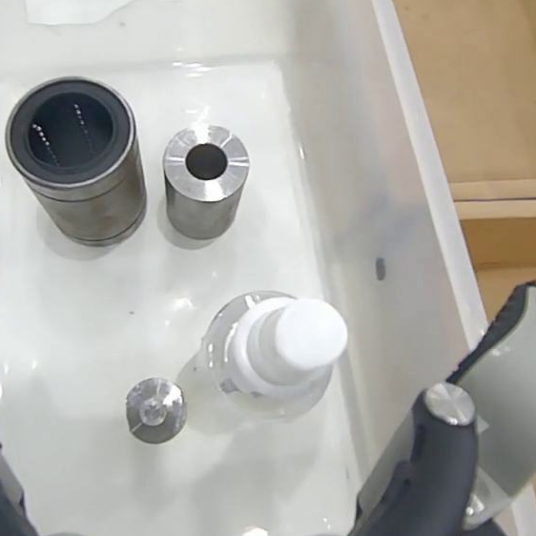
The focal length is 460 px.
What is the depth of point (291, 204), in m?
0.26
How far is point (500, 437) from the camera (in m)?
0.08
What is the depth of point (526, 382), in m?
0.08
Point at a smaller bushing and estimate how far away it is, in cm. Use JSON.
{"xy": [203, 181], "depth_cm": 20.1}
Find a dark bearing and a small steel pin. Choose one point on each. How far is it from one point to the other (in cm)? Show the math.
Dark bearing: pixel (79, 170), depth ≈ 17.8 cm
Small steel pin: pixel (154, 410), depth ≈ 17.6 cm
Gap across the image ≈ 9.8 cm
Depth gap = 17.8 - 17.6 = 0.2 cm
Total distance = √(gap across the image² + depth gap²) = √(9.8² + 0.2²) = 9.8 cm
